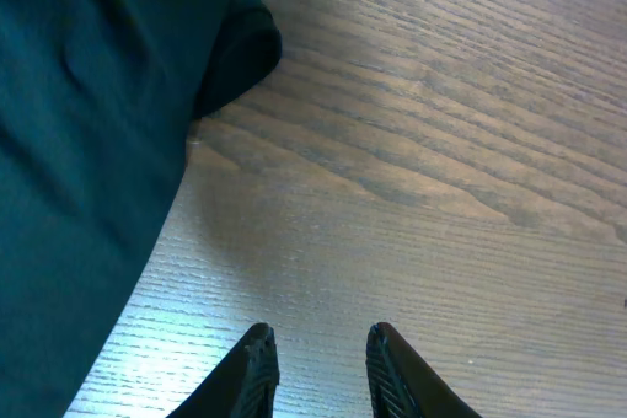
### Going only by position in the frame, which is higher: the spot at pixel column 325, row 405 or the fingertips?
the fingertips

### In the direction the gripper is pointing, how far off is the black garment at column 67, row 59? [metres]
roughly 0.098 metres

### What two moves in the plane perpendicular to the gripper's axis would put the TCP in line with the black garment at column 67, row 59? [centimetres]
left: 10.3 centimetres, up: 5.4 centimetres

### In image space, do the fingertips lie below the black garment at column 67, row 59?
yes

